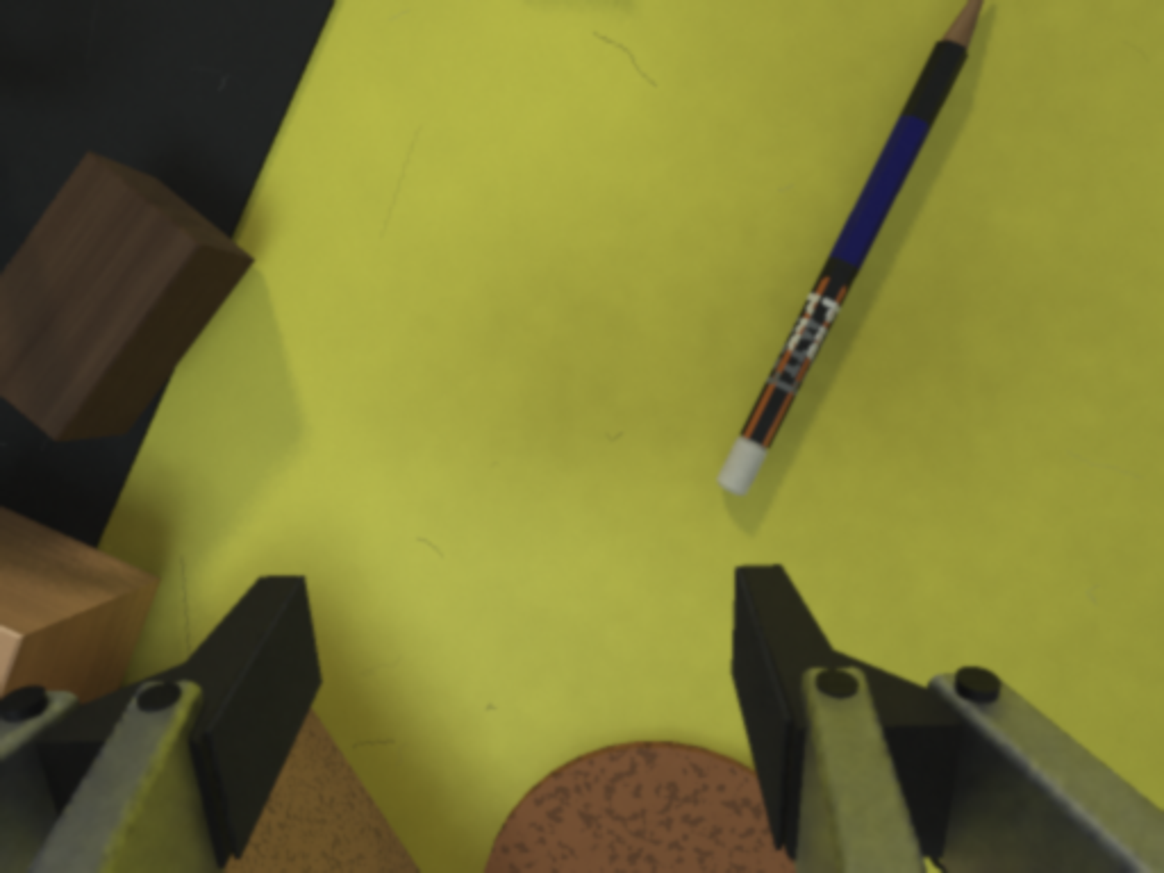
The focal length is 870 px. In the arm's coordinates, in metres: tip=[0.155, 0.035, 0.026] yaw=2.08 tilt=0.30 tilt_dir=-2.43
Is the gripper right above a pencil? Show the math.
Pencil: pixel (849, 251)
Where the gripper would land: (572, 526)
Offset right in the picture ≈ 0.065 m
Offset up in the picture ≈ 0.062 m
Picture right, in the arm's axes = (cos(yaw), sin(yaw)) = (cos(2.08), sin(2.08)) = (-0.487, 0.873)
Picture up, in the arm's axes = (-sin(yaw), cos(yaw)) = (-0.873, -0.487)
Move = offset right × picture right + offset up × picture up = 0.065 × (-0.487, 0.873) + 0.062 × (-0.873, -0.487) = (-0.086, 0.027) m
Goal = tip + move = (0.155, 0.035) + (-0.086, 0.027) = (0.069, 0.062) m
Distance to move = √((-0.086)² + 0.027²) = 0.090 m
Lined up (within 0.02 m)? 0.090 ≥ 0.02, so no
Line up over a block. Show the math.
Block: pixel (107, 301)
Where the gripper would land: (572, 526)
Offset right in the picture ≈ -0.097 m
Offset up in the picture ≈ 0.054 m
Picture right, in the arm's axes = (cos(yaw), sin(yaw)) = (cos(2.08), sin(2.08)) = (-0.487, 0.873)
Picture up, in the arm's axes = (-sin(yaw), cos(yaw)) = (-0.873, -0.487)
Move = offset right × picture right + offset up × picture up = -0.097 × (-0.487, 0.873) + 0.054 × (-0.873, -0.487) = (0.000, -0.111) m
Goal = tip + move = (0.155, 0.035) + (0.000, -0.111) = (0.155, -0.076) m
Distance to move = √(0.000² + (-0.111)²) = 0.111 m
Already lined up (within 0.02 m)? 0.111 ≥ 0.02, so no
